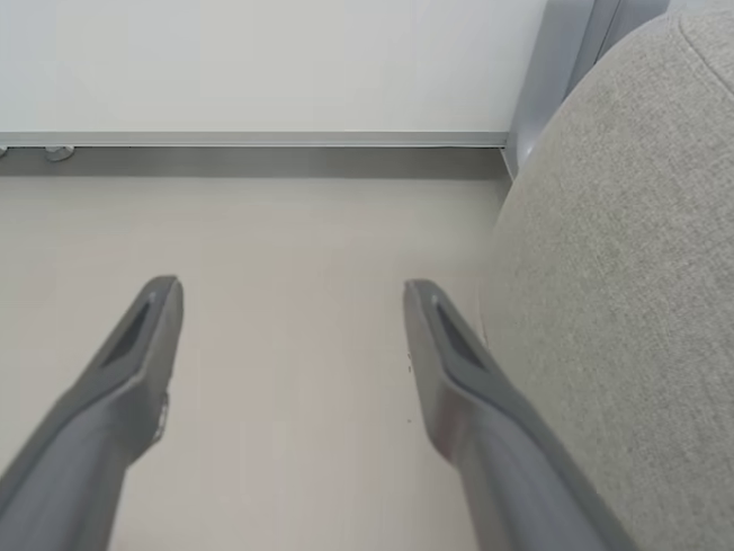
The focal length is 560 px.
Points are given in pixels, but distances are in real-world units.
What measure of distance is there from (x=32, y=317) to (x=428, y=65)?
464mm

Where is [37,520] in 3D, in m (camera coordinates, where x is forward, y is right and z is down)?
(0.059, -0.037, 0.028)

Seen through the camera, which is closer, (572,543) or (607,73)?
(572,543)

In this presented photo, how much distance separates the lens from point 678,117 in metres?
0.236

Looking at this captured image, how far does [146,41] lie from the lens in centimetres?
50.3

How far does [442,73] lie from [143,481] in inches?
18.17

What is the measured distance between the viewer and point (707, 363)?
194 millimetres

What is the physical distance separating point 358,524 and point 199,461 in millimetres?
131

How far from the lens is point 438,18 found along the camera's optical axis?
0.515 meters

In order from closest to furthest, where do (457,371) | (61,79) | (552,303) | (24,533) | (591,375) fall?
1. (24,533)
2. (457,371)
3. (591,375)
4. (552,303)
5. (61,79)

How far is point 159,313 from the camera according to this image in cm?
9.2

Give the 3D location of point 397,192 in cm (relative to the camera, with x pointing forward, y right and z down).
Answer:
(65.7, 3.5, -9.7)

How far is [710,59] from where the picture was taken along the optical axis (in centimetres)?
24.1

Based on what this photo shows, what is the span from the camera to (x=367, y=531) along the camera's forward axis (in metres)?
0.416

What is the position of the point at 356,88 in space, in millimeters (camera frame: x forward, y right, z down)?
(562, -11, -191)

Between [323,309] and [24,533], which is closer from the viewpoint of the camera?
[24,533]

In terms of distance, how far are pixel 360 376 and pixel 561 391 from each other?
24.6cm

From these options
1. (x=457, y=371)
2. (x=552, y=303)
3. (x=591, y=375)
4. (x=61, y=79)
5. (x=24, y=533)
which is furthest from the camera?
(x=61, y=79)

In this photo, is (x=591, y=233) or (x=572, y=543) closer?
(x=572, y=543)

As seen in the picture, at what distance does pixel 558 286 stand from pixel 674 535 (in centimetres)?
11.4

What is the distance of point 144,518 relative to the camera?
402mm

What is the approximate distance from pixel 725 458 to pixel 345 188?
514mm

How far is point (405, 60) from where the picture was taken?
1.783 feet
